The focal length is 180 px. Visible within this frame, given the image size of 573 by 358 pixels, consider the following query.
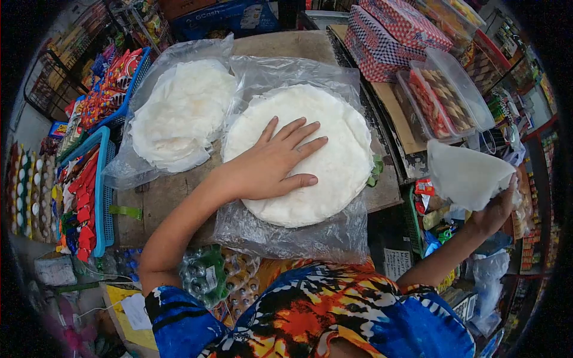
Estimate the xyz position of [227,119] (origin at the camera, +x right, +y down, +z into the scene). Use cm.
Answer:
(-10.3, -10.9, 29.6)

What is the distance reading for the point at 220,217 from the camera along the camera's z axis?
26.7cm

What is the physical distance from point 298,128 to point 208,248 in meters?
0.460

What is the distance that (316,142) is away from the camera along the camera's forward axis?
0.261 m

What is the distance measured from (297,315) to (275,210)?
0.144m

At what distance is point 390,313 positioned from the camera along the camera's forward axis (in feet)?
0.454

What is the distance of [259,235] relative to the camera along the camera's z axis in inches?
10.59

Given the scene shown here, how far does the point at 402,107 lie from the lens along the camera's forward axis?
0.316 meters

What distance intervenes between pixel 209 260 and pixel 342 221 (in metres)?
0.440

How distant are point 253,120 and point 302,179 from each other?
12.8 cm

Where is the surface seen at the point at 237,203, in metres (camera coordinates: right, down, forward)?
(-0.075, 0.034, 0.275)

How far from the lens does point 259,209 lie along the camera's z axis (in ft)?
0.844

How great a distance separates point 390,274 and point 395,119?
0.771m

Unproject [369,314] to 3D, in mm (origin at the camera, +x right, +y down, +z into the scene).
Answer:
(90, 144, 145)

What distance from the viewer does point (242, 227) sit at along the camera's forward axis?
26.8 centimetres

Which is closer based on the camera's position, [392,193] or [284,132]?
[284,132]

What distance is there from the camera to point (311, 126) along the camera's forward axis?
0.271 m

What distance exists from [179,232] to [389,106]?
433mm

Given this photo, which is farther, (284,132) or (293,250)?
(293,250)

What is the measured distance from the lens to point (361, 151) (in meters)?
0.279
